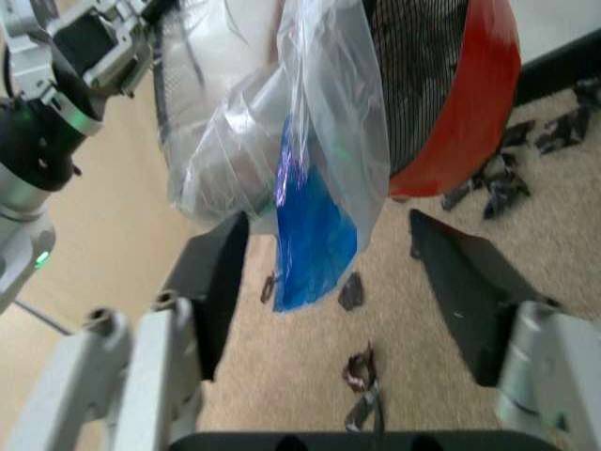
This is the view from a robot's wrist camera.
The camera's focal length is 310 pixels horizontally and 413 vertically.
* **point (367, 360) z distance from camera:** 477 mm
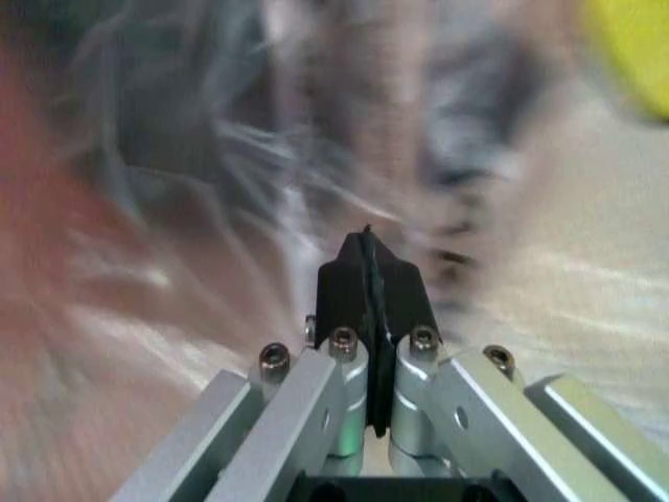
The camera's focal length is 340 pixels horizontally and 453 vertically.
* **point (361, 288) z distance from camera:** 107 mm
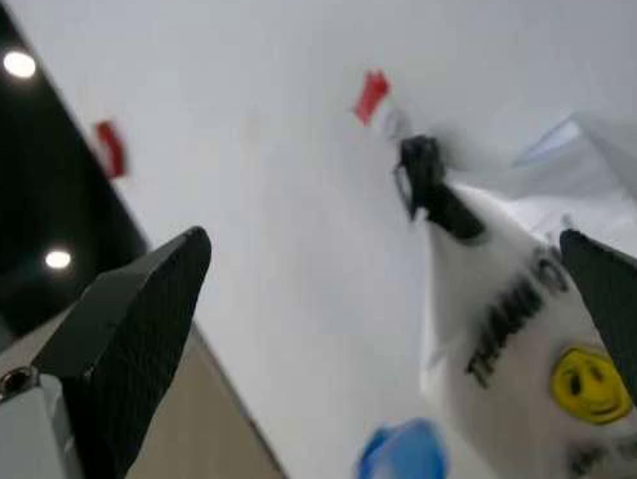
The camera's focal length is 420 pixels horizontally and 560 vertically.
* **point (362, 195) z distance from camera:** 570 mm
